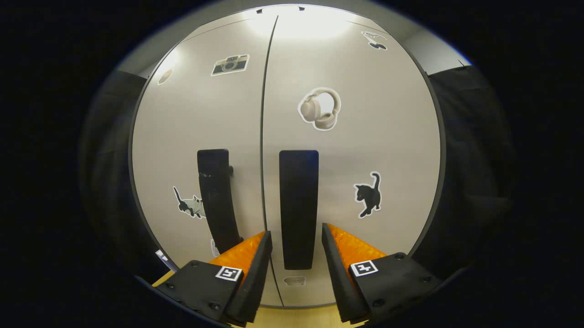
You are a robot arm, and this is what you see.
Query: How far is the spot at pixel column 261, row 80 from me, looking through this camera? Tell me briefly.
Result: The camera sees the spot at pixel column 261, row 80 at a depth of 6.2in.
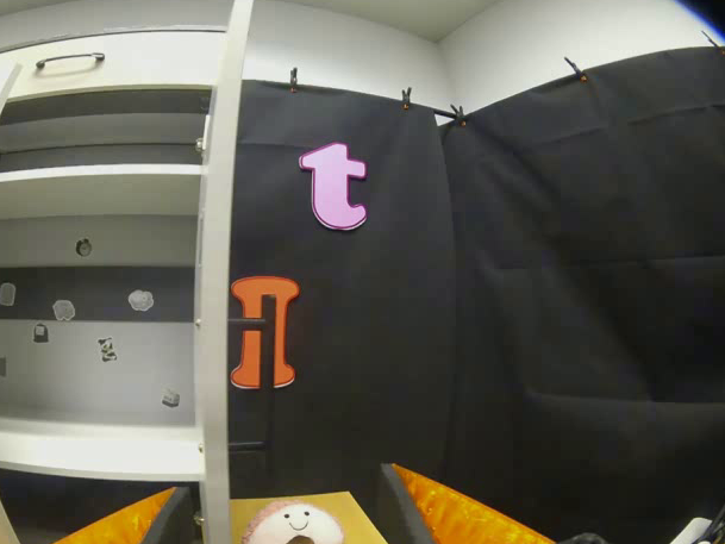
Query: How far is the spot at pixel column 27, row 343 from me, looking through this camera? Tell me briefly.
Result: The camera sees the spot at pixel column 27, row 343 at a depth of 21.3in.
